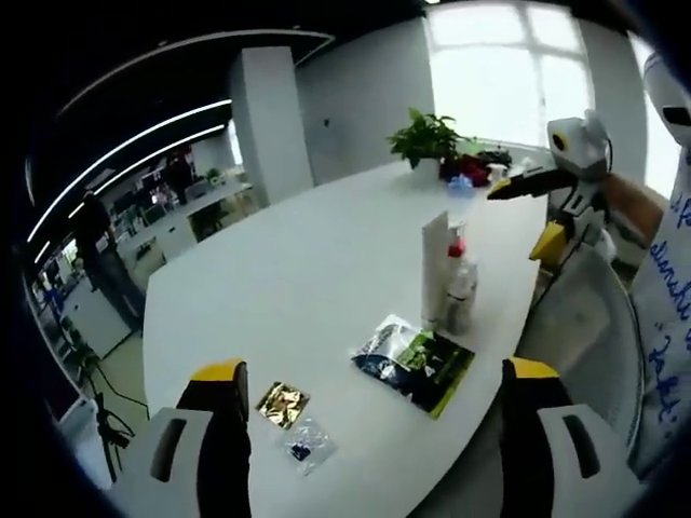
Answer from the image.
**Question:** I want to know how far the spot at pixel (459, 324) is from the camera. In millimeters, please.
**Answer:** About 315 mm

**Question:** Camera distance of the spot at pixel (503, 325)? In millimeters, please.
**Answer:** About 325 mm

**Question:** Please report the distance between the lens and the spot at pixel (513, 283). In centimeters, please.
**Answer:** About 39.9 cm

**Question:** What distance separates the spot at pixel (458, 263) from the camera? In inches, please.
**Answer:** About 11.4 in

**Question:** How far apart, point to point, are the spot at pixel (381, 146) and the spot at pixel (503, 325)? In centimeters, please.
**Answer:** About 277.7 cm

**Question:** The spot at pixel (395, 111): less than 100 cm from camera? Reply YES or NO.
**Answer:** NO

